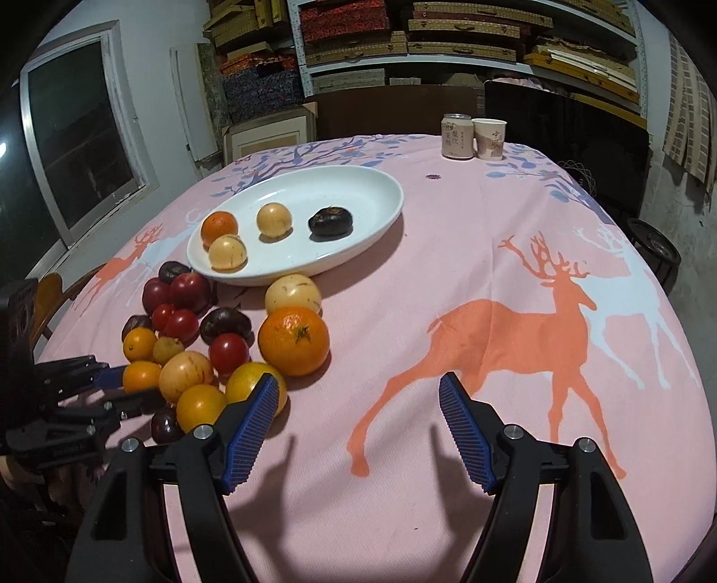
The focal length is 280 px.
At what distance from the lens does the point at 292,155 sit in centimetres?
61.0

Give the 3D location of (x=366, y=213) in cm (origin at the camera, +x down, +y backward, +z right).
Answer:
(-10.7, -30.8, 0.7)

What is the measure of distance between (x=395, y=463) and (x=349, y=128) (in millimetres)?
1488

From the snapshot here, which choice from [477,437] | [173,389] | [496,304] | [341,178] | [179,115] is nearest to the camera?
[477,437]

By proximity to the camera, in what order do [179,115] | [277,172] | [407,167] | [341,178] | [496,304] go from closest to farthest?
[496,304] < [341,178] < [407,167] < [277,172] < [179,115]

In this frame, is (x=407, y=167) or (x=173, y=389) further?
(x=407, y=167)

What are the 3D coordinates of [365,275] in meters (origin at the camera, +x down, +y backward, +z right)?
(-0.026, -0.242, 0.005)

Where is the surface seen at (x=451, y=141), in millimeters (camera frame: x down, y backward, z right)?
(-316, -443, 174)

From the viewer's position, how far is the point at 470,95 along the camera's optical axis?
96.0 cm

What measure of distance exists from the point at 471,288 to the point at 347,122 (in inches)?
54.26

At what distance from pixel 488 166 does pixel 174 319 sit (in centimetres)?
53.2

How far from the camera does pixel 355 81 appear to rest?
1.090m

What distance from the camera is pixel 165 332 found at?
20.2 cm

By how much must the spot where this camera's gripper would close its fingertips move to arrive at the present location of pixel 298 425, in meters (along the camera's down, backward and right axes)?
(0.034, -0.019, -0.037)

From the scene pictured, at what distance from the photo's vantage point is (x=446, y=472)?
0.391ft

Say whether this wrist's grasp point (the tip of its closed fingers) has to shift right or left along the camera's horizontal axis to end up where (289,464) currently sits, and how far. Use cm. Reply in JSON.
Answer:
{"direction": "left", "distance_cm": 4.0}

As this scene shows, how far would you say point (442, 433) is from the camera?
5.39 inches

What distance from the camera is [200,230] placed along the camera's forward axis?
300 mm

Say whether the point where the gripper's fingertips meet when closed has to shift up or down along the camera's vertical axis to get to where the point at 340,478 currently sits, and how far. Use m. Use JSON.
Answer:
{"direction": "down", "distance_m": 0.053}

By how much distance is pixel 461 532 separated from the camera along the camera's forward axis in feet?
0.304

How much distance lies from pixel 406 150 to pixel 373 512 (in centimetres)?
59.8

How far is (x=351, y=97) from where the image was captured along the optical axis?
1117 millimetres

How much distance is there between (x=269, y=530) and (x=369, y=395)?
9.9 cm

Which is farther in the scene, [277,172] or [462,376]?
[277,172]

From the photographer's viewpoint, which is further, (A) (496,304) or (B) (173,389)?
(A) (496,304)

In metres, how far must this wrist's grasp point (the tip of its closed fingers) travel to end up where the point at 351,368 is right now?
0.046

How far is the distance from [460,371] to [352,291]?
11.0 cm
